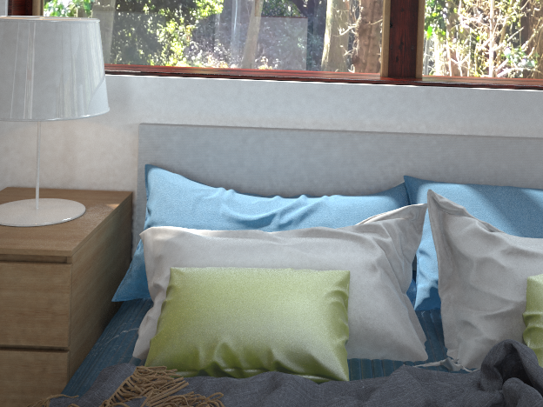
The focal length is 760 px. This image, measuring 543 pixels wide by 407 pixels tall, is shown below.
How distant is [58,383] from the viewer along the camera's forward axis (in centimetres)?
219

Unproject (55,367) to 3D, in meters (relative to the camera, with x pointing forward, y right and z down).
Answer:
(2.18, -0.55, 0.41)

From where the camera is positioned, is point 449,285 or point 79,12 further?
point 79,12

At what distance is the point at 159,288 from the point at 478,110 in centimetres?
118

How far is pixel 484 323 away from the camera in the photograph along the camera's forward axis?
2.00 meters

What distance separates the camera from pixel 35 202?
2483 mm

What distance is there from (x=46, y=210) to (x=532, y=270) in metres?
1.40

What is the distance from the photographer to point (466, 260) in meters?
2.11

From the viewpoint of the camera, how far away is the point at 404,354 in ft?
6.58

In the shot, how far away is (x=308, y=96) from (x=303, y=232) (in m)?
0.56

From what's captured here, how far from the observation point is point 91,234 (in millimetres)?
2258

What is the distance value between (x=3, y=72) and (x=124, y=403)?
3.20ft

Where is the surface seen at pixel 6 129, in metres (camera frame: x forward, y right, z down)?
(2.68, -0.90, -0.26)

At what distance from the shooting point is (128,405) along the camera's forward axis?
1.68m

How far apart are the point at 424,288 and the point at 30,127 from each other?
1.41m

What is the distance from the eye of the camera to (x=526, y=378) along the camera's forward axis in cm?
161

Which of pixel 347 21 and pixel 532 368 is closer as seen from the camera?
pixel 532 368

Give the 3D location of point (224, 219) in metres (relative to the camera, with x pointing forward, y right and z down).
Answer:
(2.36, -0.14, 0.04)

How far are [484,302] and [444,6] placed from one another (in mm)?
1089

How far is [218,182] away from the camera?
2.63 meters

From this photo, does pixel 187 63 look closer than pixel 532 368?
No

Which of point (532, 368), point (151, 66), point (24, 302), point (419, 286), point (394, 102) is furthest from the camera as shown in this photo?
point (151, 66)

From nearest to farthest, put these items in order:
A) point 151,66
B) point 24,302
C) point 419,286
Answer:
point 24,302, point 419,286, point 151,66
